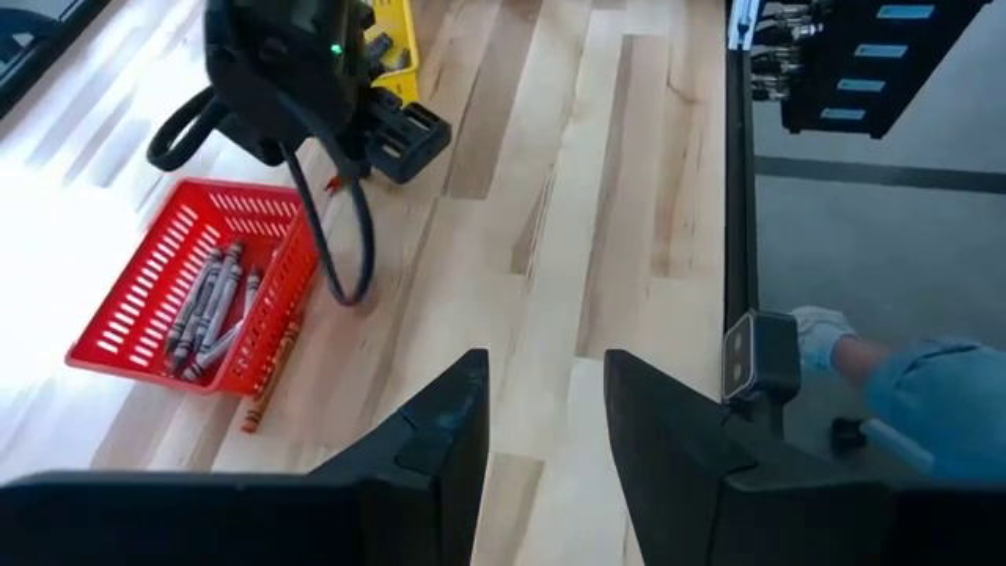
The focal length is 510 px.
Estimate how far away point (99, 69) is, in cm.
56.1
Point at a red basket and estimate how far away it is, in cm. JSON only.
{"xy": [214, 213], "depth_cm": 40.2}
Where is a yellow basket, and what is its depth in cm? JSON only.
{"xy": [400, 77], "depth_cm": 42.1}
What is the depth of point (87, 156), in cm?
49.3
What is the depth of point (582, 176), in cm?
41.5
